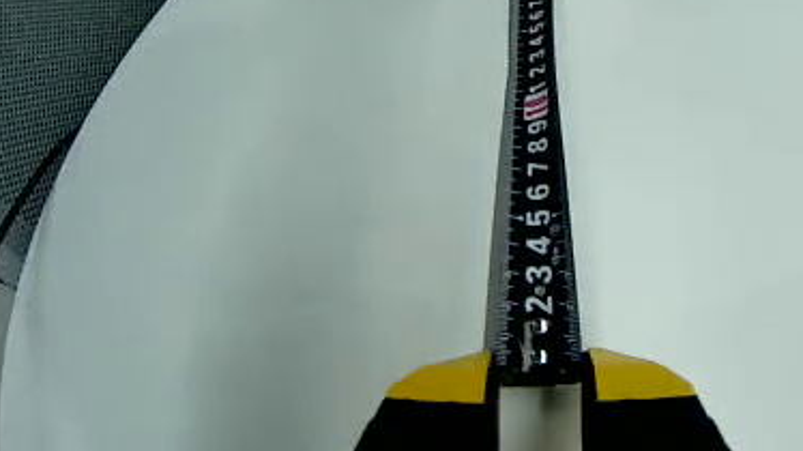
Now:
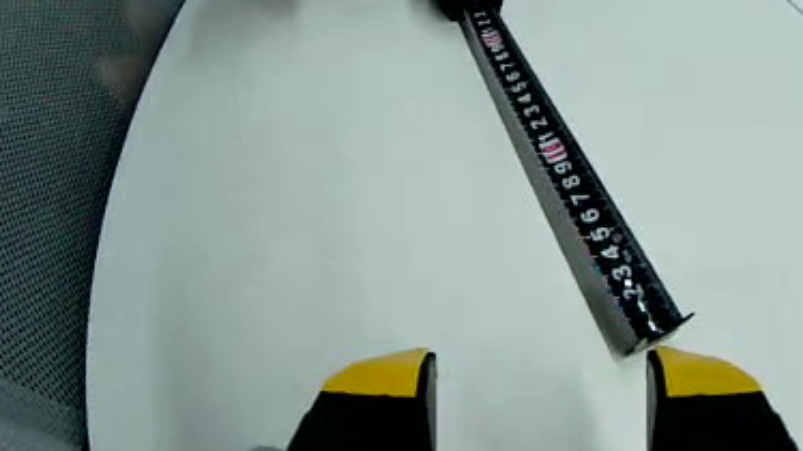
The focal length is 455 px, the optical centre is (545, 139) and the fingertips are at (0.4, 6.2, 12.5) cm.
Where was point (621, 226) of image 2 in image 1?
[566, 215]
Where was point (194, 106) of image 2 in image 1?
out of view
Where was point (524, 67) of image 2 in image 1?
[551, 7]
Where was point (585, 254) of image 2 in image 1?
[511, 237]
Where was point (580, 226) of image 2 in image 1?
[518, 202]
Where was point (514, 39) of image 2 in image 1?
out of view
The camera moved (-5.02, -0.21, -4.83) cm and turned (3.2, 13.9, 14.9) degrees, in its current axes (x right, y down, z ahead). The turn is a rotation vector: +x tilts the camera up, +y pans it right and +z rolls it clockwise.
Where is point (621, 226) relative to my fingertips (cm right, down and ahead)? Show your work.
Match in image 1: (566, 215)
Lens distortion: small
Without the rotation = (566, 215) rotated by (-3.2, -13.9, -14.9) degrees = (478, 249)
Disparity in x = 478 - 621 = -143 px
Pixels from centre = 478 - 545 = -67 px
Depth = (focal length * move right - pixels from centre * move ahead) / disparity = (455 * (-5.02) - (-67) * (-4.83)) / (-143) = (-2284.1 - 323.61) / (-143) = -2607.71 / (-143) = 18.2 cm
Right of the camera = (x - centre x) * depth / focal length = (621 - 545) * 18.2 / 455 = 3.0 cm
Down from the camera = (y - centre y) * depth / focal length = (226 - 139) * 18.2 / 455 = 3.5 cm
Offset = (right, down, depth) - fingertips = (3.0, 3.5, 18.2) - (0.4, 6.2, 12.5) = (2.6, -2.7, 5.7) cm
Would closing now pinch that exact spot? no
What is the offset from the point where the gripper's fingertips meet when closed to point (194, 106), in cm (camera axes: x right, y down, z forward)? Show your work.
Match in image 1: out of view, so can't triangulate
Estimated depth: about 22.8 cm
Right of the camera: about -22.6 cm
Down from the camera: about -2.1 cm
Offset = (right, down, depth) - fingertips = (-22.6, -2.1, 22.8) - (0.4, 6.2, 12.5) = (-23.0, -8.3, 10.3) cm
Would closing now pinch that exact spot? no
